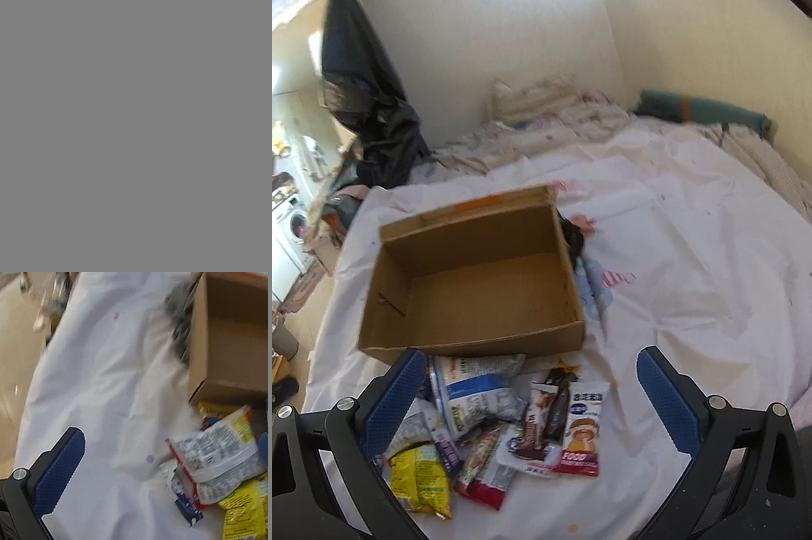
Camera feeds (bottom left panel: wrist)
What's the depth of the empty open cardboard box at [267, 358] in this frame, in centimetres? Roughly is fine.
That's 30 centimetres.
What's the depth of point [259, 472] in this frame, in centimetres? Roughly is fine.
That's 20 centimetres.
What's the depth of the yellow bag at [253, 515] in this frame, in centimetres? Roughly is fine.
That's 18 centimetres.
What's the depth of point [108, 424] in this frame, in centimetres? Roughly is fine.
That's 28 centimetres.
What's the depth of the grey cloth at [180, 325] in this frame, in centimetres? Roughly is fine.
That's 36 centimetres.
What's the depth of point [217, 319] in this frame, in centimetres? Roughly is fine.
That's 33 centimetres.
